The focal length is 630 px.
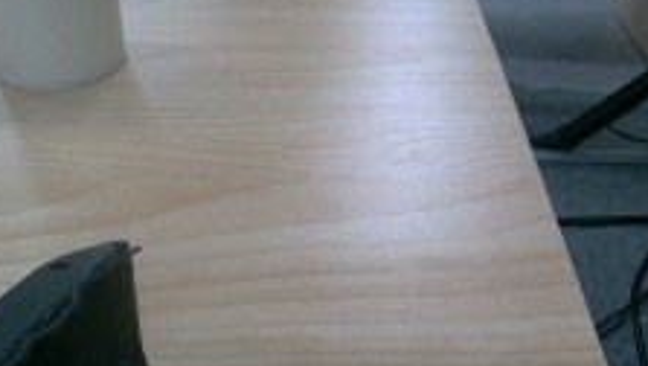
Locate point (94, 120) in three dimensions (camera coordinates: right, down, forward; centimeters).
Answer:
(-8.6, -2.3, 24.7)

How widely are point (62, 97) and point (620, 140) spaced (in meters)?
1.39

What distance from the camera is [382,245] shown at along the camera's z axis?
0.19 metres

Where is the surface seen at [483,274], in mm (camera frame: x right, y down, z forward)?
(46, 26, 177)

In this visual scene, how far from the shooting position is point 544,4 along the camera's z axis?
213.1 centimetres

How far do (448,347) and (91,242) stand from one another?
0.357 ft

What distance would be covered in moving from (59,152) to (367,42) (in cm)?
14.7

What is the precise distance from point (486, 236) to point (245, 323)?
0.08 m

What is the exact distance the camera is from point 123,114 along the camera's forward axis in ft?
0.82

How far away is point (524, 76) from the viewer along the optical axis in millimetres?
1703

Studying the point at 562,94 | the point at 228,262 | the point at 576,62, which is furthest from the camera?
the point at 576,62

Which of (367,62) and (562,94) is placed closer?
(367,62)

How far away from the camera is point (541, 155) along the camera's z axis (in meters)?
1.37

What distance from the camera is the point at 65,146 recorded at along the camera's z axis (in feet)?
0.76

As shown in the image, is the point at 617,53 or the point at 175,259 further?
the point at 617,53

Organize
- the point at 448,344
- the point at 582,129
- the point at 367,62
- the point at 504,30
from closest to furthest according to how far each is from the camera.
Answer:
the point at 448,344
the point at 367,62
the point at 582,129
the point at 504,30

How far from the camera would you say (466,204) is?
0.20 metres

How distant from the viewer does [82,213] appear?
202 millimetres

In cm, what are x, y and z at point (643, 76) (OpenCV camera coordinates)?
(67.0, -22.1, 130.1)

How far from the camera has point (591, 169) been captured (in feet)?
4.35

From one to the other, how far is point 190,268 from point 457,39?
0.612ft

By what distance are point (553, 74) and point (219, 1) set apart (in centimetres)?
154.2
